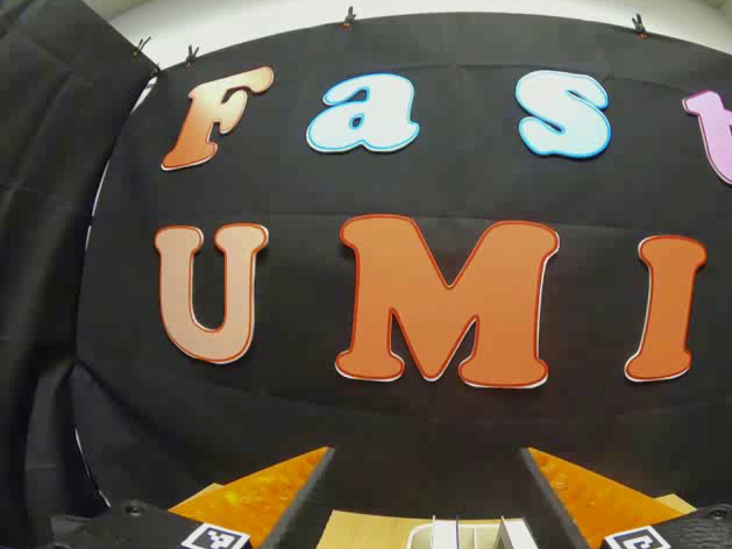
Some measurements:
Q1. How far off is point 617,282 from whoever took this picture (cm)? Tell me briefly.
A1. About 57.3 cm from the camera.

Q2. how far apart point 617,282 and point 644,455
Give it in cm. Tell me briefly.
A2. Estimated: 44.0 cm.

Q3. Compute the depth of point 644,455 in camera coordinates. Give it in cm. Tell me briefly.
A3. Roughly 52.9 cm.

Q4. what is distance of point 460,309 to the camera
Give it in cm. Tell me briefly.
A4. 62.9 cm or so.

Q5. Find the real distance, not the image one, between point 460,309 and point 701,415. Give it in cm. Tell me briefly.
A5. Close to 59.9 cm.

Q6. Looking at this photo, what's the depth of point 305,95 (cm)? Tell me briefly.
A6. Looks like 76.3 cm.

